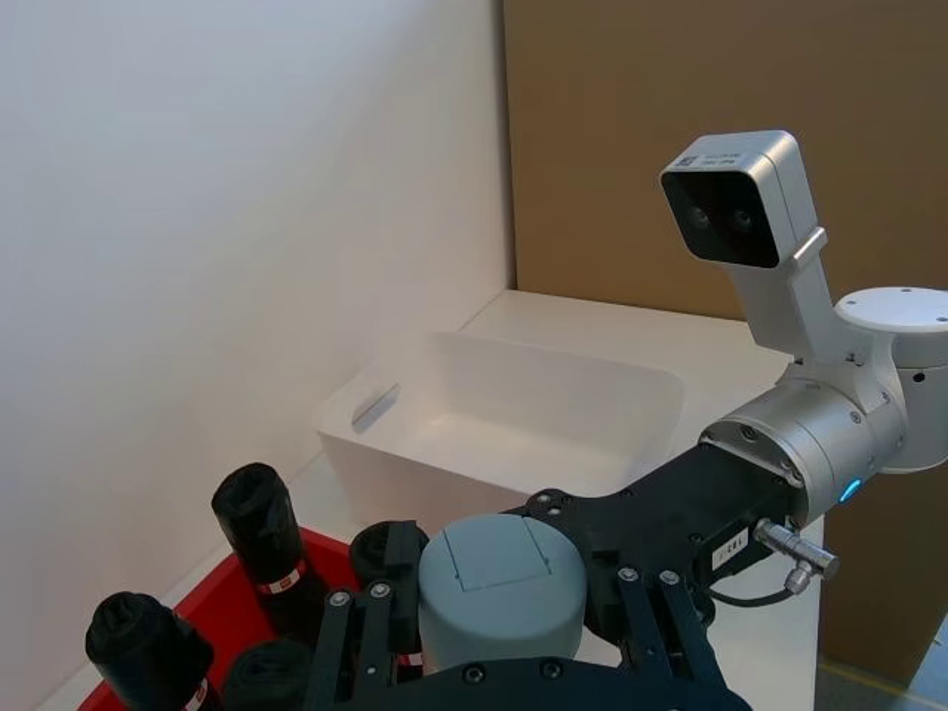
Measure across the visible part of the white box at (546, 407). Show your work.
Physical span ≈ 32.1 cm
Opposite edges: (329, 456), (677, 378)
Span in the image = √((677 − 329)² + (456 − 378)²) = 357 px
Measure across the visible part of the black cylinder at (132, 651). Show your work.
Physical span ≈ 6.3 cm
Opposite edges: (86, 651), (212, 651)
Span in the image = 212 − 86 = 126 px
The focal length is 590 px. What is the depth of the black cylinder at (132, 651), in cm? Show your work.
Depth = focal length × physical span / span in the image = 590 × 6.3 / 126 = 29.5 cm
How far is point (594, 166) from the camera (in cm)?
85.8
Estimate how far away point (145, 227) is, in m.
0.442
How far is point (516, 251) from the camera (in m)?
1.016
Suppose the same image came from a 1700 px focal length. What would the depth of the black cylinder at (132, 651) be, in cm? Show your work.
Depth = focal length × physical span / span in the image = 1700 × 6.3 / 126 = 85.0 cm
